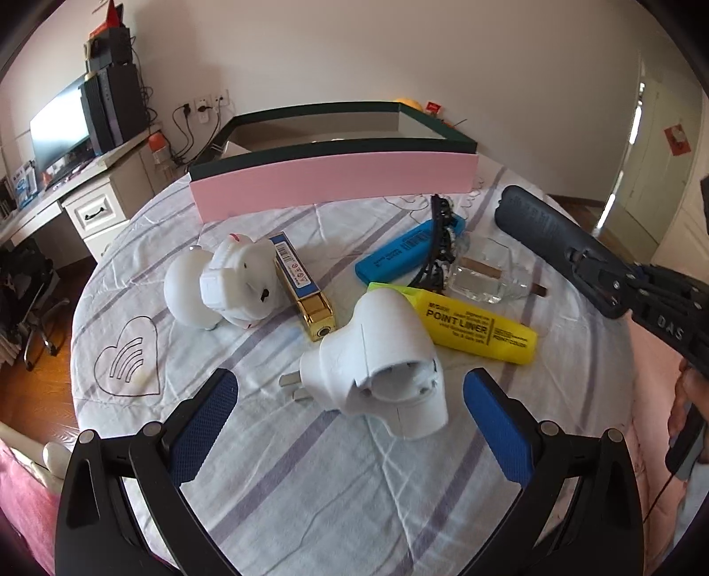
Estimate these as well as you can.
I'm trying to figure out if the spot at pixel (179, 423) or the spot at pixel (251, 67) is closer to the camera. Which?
The spot at pixel (179, 423)

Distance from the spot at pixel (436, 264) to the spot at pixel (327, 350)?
96 millimeters

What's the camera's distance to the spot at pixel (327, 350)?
106 millimeters

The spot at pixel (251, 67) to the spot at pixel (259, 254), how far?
1307 millimeters

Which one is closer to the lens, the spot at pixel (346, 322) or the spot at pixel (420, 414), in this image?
The spot at pixel (420, 414)

